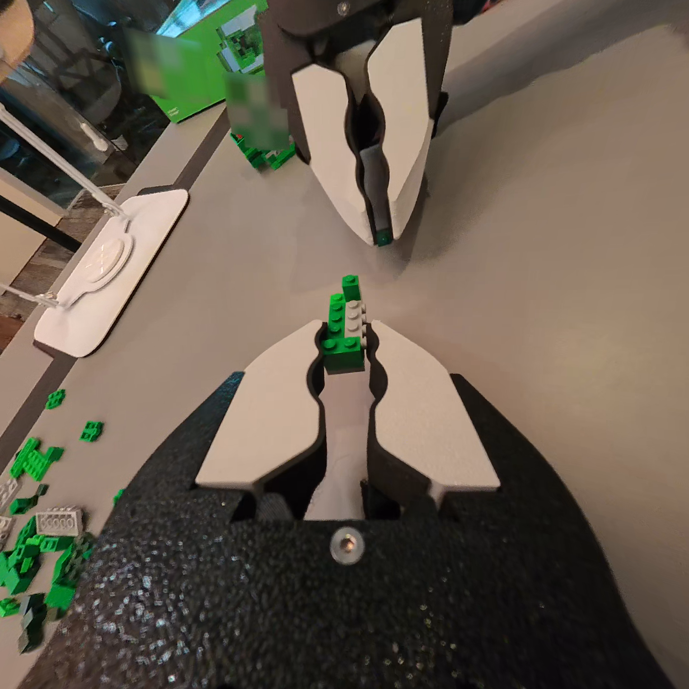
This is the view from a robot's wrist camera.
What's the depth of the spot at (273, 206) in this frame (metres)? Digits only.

0.27

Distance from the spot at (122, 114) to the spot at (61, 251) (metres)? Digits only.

1.21

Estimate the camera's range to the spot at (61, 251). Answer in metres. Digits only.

2.42

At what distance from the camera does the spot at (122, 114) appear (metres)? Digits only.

2.22

